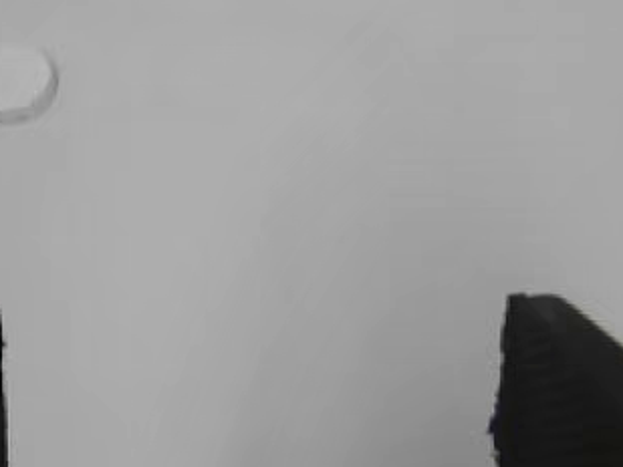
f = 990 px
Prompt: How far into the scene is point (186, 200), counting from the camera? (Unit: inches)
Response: 16.1 in

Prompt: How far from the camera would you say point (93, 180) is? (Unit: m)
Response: 0.413 m

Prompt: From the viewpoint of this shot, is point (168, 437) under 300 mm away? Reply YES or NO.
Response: NO

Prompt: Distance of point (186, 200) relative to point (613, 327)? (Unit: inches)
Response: 6.9 in

